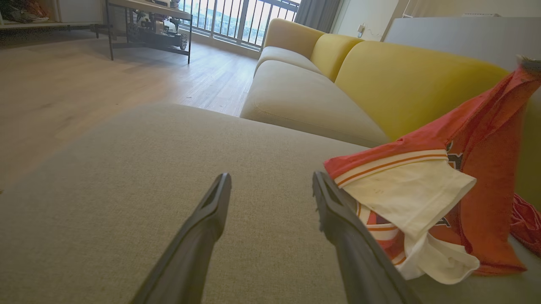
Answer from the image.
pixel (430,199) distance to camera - 9.8 in
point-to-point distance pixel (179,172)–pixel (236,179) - 3.0 in
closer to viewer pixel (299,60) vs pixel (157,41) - Pixel (299,60)
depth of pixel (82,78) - 50.0 in
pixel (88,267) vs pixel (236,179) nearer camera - Pixel (88,267)
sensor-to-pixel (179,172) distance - 10.9 in
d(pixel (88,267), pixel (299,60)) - 81.6 in
